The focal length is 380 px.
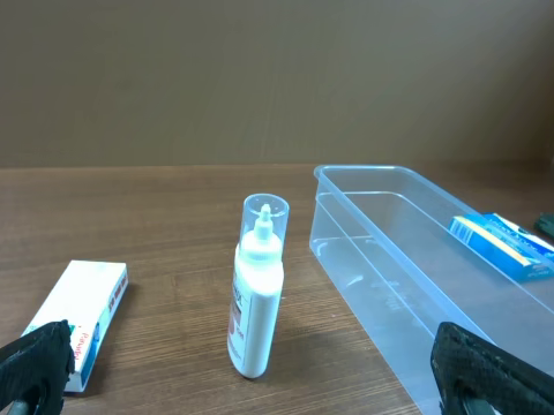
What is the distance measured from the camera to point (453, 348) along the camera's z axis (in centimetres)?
8.9

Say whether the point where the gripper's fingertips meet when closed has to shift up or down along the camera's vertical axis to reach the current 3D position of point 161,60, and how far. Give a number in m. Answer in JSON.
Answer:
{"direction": "up", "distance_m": 0.247}

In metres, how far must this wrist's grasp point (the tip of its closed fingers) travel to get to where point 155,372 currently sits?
0.219

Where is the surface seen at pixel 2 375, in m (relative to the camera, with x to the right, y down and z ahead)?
(-0.052, 0.032, 0.067)

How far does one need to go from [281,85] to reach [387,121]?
239 millimetres

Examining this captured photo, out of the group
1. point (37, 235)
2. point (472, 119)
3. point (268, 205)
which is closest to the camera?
point (268, 205)

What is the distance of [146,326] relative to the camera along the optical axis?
312 millimetres

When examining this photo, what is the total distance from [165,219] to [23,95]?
267 mm

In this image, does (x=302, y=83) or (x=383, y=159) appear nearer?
(x=302, y=83)

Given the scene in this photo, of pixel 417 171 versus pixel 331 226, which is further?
pixel 417 171

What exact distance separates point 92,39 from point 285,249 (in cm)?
37.9

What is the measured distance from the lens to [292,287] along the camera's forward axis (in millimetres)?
390

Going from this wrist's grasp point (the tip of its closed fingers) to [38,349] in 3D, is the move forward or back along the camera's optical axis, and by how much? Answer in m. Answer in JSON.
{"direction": "back", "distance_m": 0.017}

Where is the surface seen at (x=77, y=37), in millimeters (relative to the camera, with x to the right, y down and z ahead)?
(-264, -226, 478)

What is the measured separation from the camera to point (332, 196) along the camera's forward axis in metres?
0.380

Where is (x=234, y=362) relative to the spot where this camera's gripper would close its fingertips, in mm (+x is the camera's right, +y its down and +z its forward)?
(-26, 86, 191)

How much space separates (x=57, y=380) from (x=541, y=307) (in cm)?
37.1

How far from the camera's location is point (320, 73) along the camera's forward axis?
0.633 metres

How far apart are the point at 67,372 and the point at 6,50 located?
528mm

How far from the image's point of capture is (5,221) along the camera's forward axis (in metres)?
0.412

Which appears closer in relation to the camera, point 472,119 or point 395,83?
point 395,83

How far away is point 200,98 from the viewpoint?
0.580 metres

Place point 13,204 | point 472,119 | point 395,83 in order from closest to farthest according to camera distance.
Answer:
point 13,204 → point 395,83 → point 472,119

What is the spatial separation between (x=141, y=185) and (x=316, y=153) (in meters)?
0.333

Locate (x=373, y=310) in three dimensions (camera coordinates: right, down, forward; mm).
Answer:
(85, 92, 339)

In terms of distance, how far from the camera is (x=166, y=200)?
0.512m

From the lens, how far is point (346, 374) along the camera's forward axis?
0.304m
